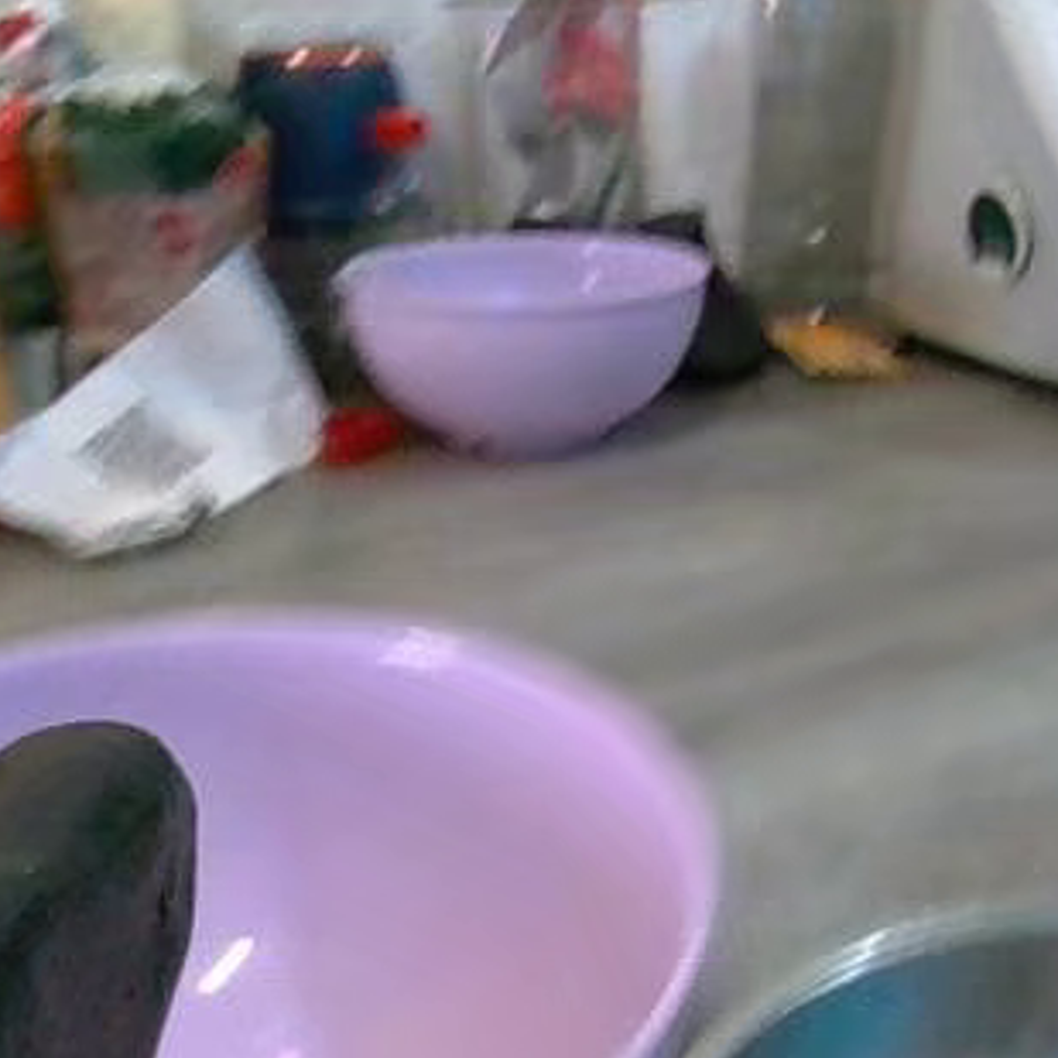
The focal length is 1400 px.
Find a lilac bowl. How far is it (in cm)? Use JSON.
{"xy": [566, 344], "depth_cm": 48.5}
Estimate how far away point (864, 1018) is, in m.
0.20
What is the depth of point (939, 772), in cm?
31.6
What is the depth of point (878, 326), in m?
0.67
